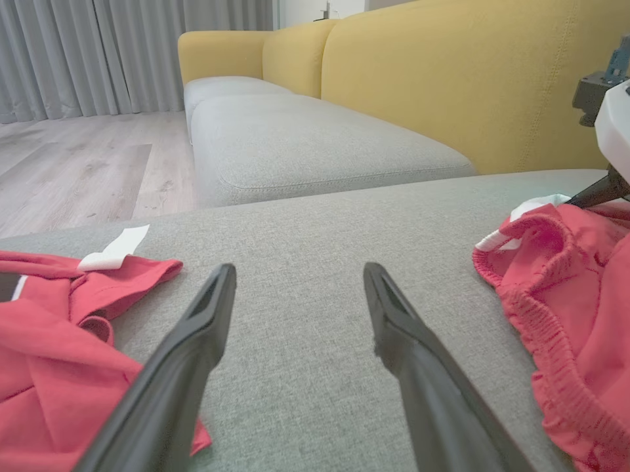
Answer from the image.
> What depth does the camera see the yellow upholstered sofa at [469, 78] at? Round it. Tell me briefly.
Depth: 74 cm.
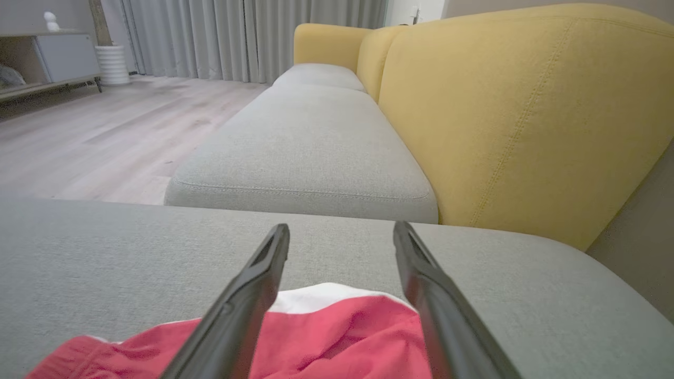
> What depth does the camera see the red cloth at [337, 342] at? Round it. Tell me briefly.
Depth: 18 cm.
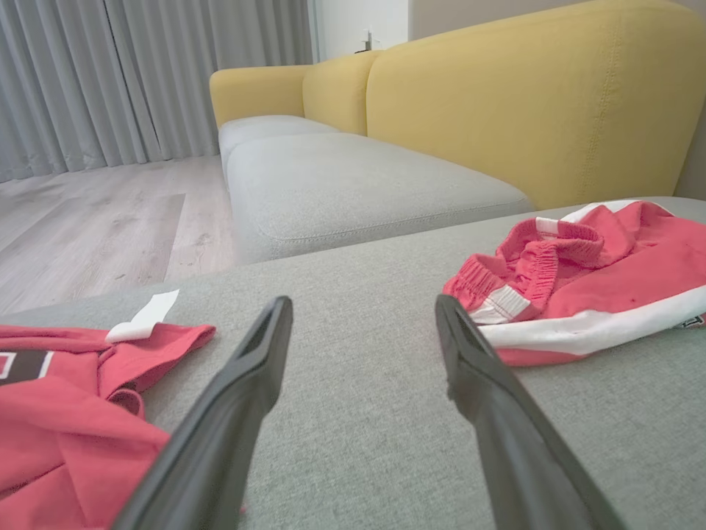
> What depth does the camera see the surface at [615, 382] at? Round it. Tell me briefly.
Depth: 20 cm.
